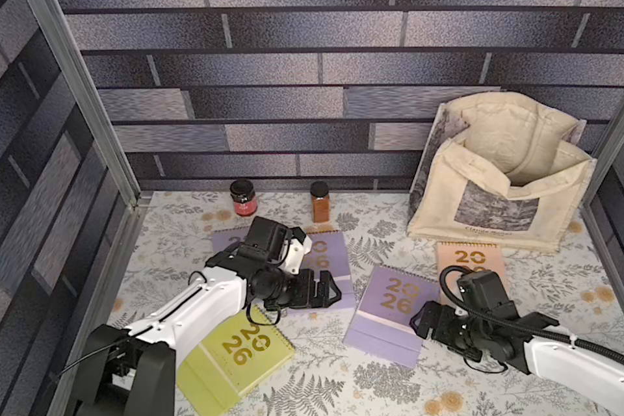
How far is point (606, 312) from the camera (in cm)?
101.5
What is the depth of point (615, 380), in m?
0.512
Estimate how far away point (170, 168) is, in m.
1.216
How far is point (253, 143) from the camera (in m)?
1.160
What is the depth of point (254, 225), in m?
0.741
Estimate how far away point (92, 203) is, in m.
1.090
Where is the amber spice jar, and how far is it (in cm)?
(319, 189), 110.7 cm
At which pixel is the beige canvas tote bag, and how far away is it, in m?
(511, 169), 1.122 m
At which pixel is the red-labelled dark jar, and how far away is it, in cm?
(244, 197), 113.0 cm
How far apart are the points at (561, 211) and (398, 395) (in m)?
0.536
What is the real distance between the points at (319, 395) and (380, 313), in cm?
21.2
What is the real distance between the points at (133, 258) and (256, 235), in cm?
51.3
